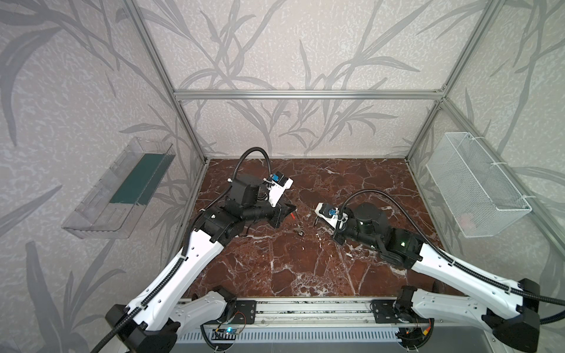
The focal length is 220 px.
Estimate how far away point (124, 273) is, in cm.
72.2
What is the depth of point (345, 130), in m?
1.161
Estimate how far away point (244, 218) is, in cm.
50.8
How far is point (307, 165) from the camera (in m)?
1.206
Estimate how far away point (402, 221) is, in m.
0.988
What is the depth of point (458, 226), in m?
0.750
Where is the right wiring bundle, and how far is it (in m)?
(410, 338), 0.736 m
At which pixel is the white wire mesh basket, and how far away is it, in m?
(480, 206), 0.782 m
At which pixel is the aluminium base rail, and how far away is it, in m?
(348, 312), 0.760 m
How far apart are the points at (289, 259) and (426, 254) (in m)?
0.535
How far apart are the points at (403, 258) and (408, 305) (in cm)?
25.2
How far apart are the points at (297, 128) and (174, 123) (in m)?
0.589
